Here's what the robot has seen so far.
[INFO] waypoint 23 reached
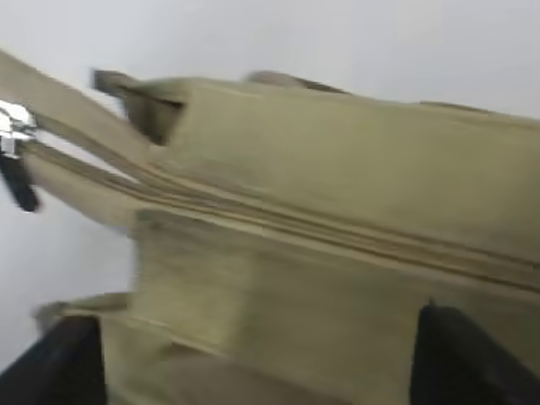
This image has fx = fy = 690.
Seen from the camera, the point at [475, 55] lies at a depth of 15.7 in.
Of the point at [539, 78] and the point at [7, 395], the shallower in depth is the point at [7, 395].
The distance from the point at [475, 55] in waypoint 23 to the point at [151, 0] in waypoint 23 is 8.8 in.
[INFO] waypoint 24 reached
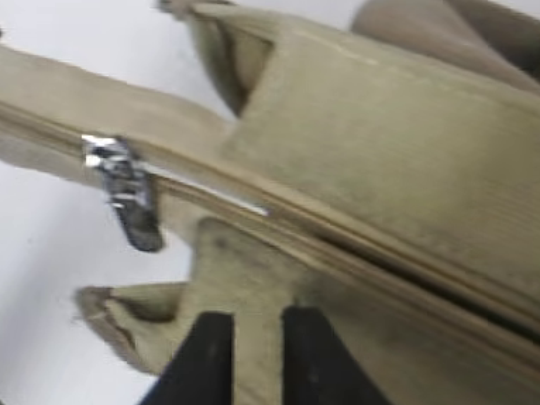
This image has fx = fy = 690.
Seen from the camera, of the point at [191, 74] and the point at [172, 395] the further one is the point at [191, 74].
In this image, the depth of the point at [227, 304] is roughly 5.5 in.
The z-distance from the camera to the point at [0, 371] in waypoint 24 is 17.6 in.
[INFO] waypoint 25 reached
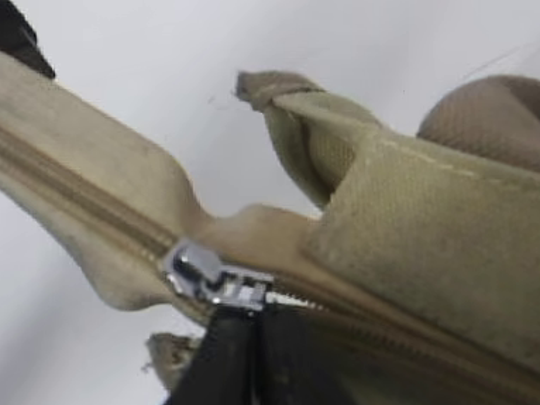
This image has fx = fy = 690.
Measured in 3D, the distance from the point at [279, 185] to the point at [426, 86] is 3.6 in.
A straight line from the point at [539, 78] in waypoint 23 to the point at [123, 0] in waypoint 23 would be 11.1 in long.
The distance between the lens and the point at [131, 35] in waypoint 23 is 18.9 in.
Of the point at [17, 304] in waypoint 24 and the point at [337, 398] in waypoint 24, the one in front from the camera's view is the point at [337, 398] in waypoint 24.
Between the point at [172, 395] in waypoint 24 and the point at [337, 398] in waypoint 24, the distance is 0.8 in.
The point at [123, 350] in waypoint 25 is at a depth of 15.7 in.
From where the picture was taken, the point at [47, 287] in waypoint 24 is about 17.2 in away.
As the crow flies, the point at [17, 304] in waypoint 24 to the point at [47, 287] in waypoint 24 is 1.1 in.
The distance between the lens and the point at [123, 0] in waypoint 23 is 19.4 in.
